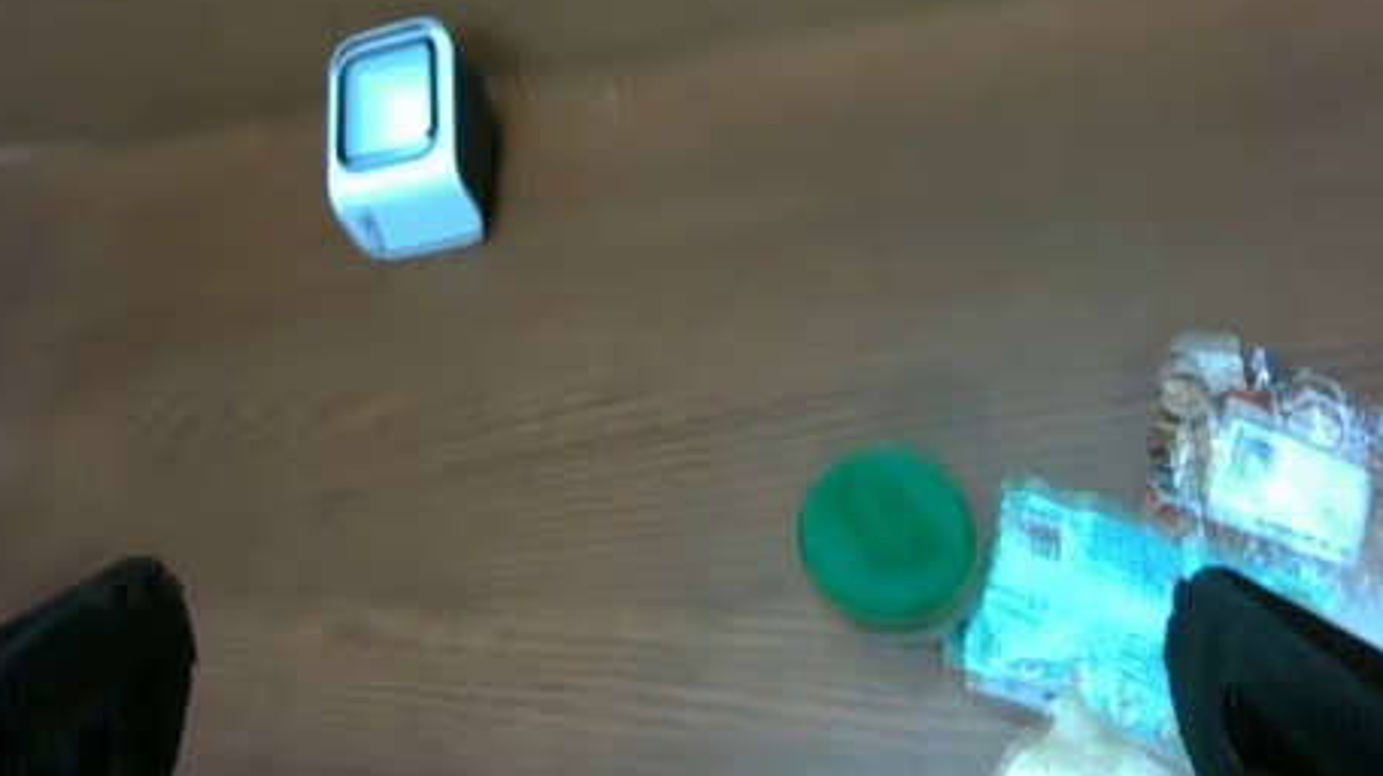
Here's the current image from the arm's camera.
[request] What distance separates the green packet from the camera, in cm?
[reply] Roughly 35.7 cm from the viewpoint.
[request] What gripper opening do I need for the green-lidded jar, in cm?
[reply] That'd be about 6.6 cm.
